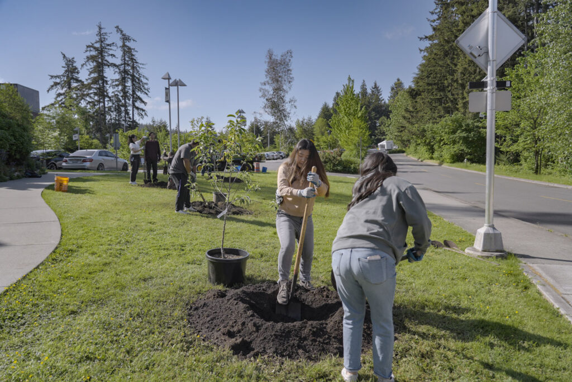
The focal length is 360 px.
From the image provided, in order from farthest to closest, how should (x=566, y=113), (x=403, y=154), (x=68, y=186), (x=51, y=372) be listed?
(x=403, y=154)
(x=566, y=113)
(x=68, y=186)
(x=51, y=372)

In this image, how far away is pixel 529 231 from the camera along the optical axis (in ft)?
25.6

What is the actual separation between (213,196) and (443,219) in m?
5.99

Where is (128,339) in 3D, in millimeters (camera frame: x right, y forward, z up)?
(-1365, 3162, -1290)

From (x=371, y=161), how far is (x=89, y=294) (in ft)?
11.3

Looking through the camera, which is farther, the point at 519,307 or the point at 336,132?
the point at 336,132

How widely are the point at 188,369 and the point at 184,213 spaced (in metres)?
6.18

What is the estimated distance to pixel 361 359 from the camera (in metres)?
3.01

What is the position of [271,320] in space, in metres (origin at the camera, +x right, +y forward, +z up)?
(-0.15, 3.63, -1.29)

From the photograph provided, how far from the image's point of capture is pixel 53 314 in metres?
3.62

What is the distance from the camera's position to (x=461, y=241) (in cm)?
675

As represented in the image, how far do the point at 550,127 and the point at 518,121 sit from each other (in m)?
7.50

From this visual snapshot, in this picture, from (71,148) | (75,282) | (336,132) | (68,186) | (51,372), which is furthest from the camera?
(71,148)

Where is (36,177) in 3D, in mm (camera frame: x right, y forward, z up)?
(-10730, 15633, 575)

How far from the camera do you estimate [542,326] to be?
3539 millimetres

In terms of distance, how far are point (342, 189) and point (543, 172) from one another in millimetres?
18078

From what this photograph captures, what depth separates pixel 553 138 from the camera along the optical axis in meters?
20.5

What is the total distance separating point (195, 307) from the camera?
3830 millimetres

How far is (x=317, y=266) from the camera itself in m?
5.29

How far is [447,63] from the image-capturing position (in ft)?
140

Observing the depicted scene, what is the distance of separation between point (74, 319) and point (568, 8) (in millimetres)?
24384

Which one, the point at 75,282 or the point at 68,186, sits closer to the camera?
the point at 75,282

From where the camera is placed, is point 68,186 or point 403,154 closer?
point 68,186
